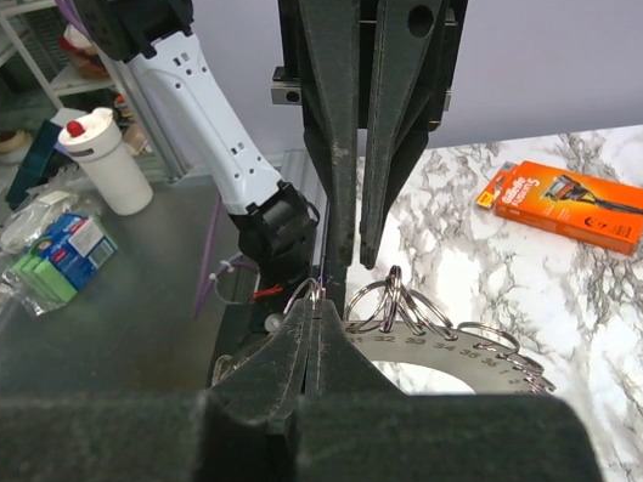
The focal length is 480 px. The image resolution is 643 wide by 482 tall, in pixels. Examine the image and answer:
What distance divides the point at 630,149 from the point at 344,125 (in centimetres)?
71.2

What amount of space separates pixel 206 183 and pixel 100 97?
2.012 metres

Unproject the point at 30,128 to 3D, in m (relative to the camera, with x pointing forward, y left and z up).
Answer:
(2.590, 1.560, 0.606)

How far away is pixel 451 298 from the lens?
0.585 metres

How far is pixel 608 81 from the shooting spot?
2.369 ft

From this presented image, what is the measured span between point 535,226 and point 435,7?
0.548m

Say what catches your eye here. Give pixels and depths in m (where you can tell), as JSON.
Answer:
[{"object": "orange flat packet", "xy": [569, 205], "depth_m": 0.616}, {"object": "band", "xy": [478, 351]}]

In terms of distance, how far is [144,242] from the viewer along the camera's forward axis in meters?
0.789

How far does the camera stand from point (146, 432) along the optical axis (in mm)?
32

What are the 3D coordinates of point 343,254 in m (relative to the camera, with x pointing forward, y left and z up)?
(0.162, -0.007, -0.005)

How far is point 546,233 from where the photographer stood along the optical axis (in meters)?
0.622

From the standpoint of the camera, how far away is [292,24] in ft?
0.606

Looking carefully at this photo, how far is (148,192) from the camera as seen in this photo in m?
0.861

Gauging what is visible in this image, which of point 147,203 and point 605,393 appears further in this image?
point 147,203

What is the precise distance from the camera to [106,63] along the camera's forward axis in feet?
2.442

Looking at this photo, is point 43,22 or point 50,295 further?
point 43,22

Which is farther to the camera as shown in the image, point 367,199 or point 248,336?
point 248,336

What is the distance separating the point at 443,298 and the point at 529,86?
0.390 metres
